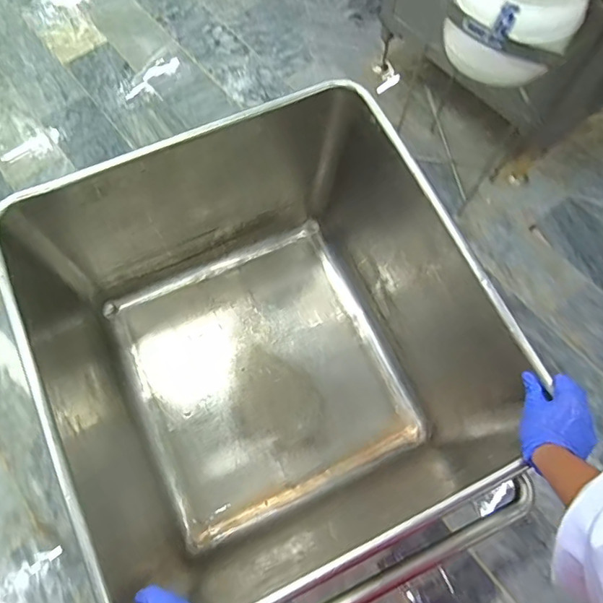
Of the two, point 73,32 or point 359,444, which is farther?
point 73,32

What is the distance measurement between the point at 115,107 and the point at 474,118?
4.312 feet

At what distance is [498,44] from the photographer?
1079mm

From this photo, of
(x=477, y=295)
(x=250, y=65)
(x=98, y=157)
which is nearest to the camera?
(x=477, y=295)

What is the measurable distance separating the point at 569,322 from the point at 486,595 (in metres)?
0.789

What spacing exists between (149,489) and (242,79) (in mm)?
1517

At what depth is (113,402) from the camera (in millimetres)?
1017

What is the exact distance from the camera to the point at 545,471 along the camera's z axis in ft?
2.047

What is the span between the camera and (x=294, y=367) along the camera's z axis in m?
1.204

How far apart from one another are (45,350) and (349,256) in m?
0.738

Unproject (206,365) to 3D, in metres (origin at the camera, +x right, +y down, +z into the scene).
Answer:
(-0.233, 0.154, 1.182)

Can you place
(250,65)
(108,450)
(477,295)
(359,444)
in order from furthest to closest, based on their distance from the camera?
1. (250,65)
2. (359,444)
3. (108,450)
4. (477,295)

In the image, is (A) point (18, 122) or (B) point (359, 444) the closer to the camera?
(B) point (359, 444)

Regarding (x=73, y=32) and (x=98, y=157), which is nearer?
(x=98, y=157)

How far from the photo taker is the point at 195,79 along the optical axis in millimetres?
1850

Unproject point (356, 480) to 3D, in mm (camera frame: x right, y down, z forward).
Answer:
(120, 399, 1113)

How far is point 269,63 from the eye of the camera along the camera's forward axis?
1902 millimetres

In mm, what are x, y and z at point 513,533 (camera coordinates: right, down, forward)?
(518, 571, 1260)

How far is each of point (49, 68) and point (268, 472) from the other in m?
1.788

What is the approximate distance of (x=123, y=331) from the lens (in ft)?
3.916

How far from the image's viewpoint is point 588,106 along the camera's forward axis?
1.449 meters

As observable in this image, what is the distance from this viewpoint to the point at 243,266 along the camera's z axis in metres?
1.286

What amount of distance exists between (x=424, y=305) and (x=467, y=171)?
2.812 feet
